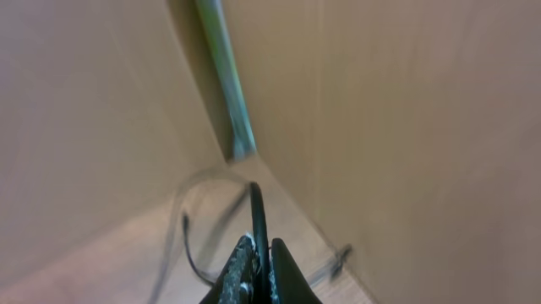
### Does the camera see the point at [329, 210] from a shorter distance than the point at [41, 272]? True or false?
true

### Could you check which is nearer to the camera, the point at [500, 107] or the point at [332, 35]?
the point at [500, 107]

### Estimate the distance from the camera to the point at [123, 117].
15.9 in

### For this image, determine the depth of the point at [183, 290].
17.4 in

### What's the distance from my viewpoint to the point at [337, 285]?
16.5 in

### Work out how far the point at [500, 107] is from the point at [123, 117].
16.8 in

